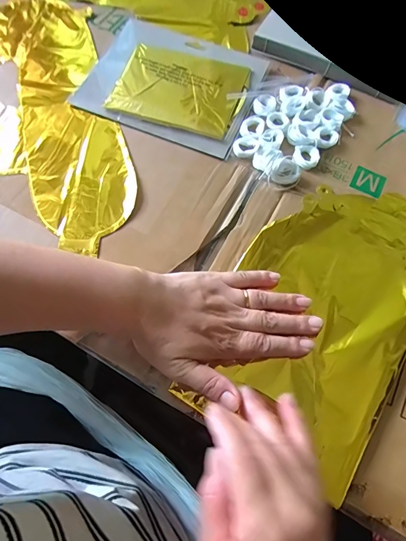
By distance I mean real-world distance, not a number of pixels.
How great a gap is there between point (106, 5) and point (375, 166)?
0.438 meters

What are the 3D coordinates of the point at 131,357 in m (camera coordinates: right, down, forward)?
(-0.063, 0.077, 0.309)

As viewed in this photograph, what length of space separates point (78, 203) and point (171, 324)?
0.565 ft

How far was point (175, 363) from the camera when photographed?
0.274 m

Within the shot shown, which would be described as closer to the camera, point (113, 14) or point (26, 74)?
point (26, 74)

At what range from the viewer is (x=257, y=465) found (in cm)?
21.3

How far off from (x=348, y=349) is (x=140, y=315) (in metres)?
0.184

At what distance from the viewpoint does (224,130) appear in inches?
15.84

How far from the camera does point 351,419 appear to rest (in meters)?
0.286

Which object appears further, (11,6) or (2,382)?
(11,6)

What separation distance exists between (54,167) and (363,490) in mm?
419

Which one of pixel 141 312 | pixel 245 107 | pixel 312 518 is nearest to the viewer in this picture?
pixel 312 518

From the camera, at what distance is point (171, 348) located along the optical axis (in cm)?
27.2

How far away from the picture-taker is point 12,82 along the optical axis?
0.430 meters

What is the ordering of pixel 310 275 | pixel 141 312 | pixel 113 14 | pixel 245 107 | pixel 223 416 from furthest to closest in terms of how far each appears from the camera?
pixel 113 14, pixel 245 107, pixel 310 275, pixel 141 312, pixel 223 416

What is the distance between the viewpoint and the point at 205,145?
0.396 m

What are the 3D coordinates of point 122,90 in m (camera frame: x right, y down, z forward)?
(-0.096, -0.216, 0.418)

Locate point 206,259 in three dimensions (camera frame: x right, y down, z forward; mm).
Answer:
(4, -11, 349)

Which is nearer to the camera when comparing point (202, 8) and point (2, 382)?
point (2, 382)

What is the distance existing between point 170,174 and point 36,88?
212 mm

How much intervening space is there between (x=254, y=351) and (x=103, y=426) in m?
0.291

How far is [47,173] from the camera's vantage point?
0.379 metres

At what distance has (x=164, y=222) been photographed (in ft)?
1.168
